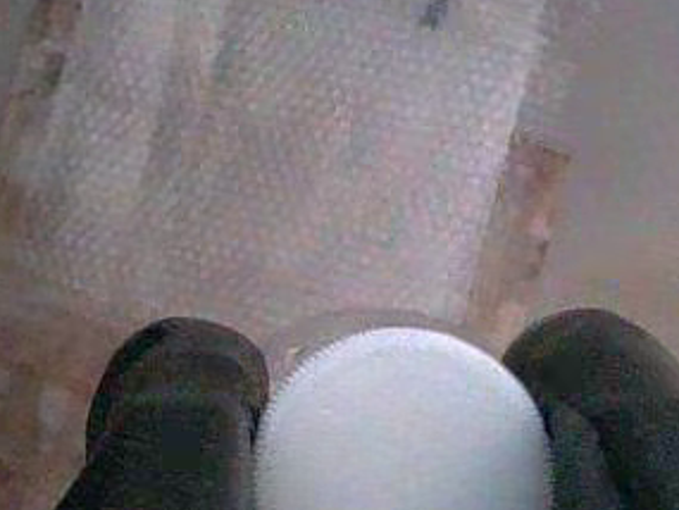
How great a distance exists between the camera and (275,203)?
66.6 centimetres

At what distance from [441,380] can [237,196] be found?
59.5 cm

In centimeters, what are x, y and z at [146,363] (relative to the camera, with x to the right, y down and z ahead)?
(-1.9, 1.0, 9.1)

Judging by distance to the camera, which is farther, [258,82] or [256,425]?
[258,82]

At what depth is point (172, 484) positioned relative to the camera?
0.07 metres

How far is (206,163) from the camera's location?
67.6cm

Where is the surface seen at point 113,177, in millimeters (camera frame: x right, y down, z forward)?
(-165, -56, 692)

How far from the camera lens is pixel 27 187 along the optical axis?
0.71 metres

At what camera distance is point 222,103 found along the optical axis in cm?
67.2

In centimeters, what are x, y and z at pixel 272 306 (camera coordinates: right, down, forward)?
(-4.8, 3.6, 66.9)

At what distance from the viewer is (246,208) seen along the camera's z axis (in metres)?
0.67

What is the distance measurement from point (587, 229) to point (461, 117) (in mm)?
110

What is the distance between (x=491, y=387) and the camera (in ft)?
0.28

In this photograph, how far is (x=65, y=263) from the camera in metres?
0.70

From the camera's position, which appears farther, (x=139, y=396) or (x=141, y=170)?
(x=141, y=170)

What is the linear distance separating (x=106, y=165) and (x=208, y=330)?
2.035 ft

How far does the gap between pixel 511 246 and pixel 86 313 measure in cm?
31.0

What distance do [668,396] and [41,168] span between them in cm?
67.5

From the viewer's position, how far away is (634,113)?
2.045 feet

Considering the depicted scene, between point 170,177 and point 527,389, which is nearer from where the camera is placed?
point 527,389

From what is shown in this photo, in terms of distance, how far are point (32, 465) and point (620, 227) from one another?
0.46 metres
